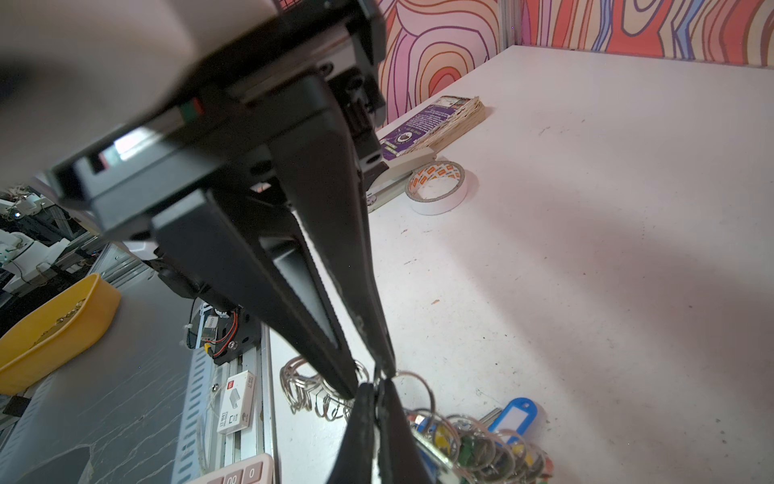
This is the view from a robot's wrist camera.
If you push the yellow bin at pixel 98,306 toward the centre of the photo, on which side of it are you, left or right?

left

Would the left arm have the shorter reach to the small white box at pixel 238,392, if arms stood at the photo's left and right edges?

yes

